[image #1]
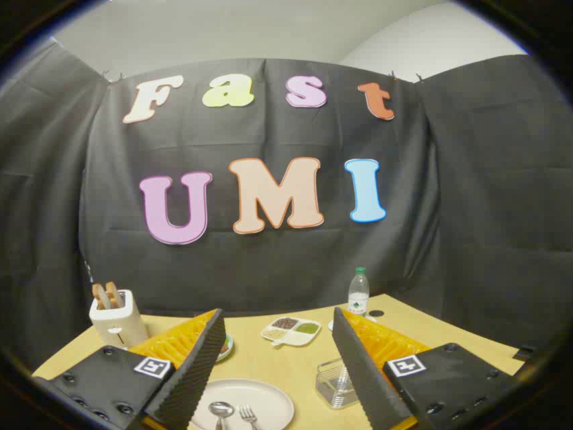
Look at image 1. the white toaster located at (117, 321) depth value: 34 centimeters
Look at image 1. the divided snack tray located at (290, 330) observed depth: 59 centimeters
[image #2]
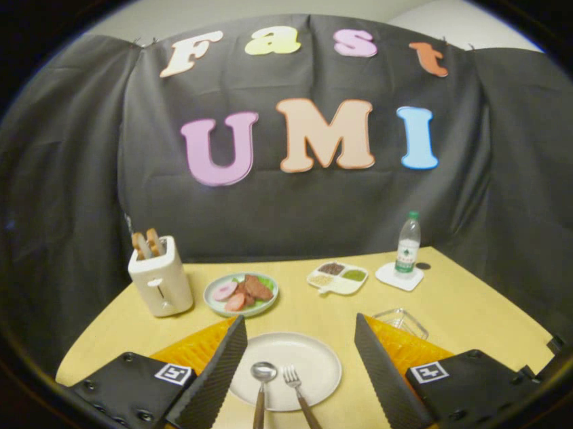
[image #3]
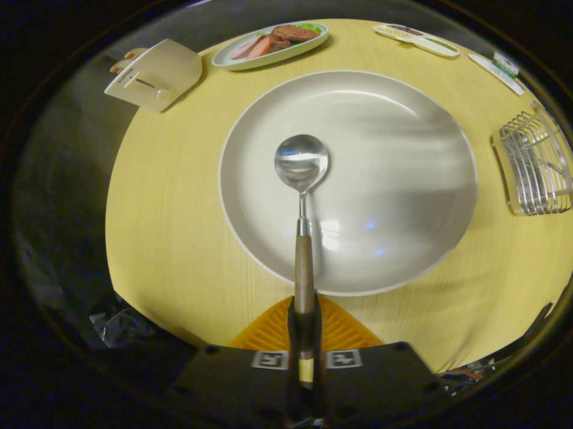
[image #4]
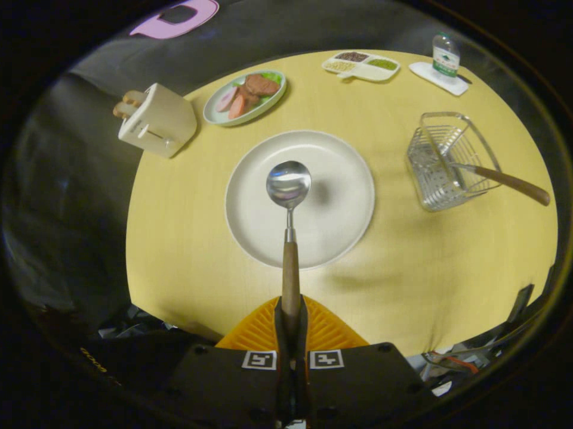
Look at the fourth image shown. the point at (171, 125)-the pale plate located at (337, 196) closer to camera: The pale plate located at (337, 196)
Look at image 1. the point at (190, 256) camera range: 77 centimeters
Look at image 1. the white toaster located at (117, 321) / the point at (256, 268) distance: 55 centimeters
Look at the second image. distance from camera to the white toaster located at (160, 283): 44 centimeters
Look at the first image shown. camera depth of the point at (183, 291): 76 centimeters
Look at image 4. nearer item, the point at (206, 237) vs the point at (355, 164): The point at (355, 164)
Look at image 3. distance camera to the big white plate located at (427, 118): 12 centimeters
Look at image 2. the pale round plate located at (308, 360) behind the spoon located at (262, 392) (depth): 8 centimeters
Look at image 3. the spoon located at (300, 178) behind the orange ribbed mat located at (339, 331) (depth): 7 centimeters
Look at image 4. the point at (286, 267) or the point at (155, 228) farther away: The point at (155, 228)
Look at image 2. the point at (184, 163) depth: 77 centimeters
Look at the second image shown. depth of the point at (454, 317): 35 centimeters
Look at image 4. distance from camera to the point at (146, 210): 41 centimeters
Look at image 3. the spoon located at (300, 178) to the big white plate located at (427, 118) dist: 13 centimeters
